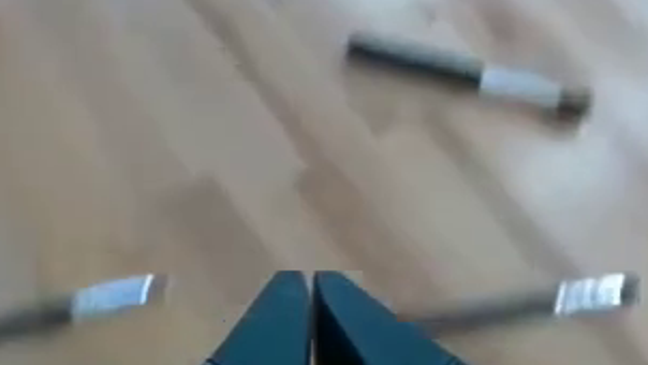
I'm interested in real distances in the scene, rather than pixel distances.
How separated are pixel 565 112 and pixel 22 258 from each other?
0.297m

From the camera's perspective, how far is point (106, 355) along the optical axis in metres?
0.258

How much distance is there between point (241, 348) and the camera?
0.077m

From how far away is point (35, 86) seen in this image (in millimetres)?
303

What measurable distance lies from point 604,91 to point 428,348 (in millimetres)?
384

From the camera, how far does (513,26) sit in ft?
1.403

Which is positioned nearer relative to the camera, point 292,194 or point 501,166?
point 292,194

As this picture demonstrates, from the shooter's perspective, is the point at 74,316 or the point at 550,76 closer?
the point at 74,316

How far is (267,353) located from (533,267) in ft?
0.952

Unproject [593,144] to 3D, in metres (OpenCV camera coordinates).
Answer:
(0.147, -0.021, 0.401)

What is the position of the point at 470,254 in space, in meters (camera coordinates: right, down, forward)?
(0.068, 0.034, 0.337)

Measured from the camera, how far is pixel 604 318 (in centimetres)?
34.4

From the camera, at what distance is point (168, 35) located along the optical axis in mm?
341

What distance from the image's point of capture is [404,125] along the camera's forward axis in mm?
363

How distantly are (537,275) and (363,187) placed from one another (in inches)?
3.66

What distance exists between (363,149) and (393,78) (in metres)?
0.052

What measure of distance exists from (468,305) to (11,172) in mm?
208

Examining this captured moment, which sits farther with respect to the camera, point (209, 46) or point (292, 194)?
point (209, 46)

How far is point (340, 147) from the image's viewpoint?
0.342 meters

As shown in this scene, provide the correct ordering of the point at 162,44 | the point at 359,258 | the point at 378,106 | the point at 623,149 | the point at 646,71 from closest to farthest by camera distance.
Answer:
1. the point at 359,258
2. the point at 162,44
3. the point at 378,106
4. the point at 623,149
5. the point at 646,71

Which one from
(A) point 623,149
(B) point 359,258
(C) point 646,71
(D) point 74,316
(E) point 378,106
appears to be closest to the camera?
(D) point 74,316

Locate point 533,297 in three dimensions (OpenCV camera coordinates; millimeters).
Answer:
(97, 54, 337)

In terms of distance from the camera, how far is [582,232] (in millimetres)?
366
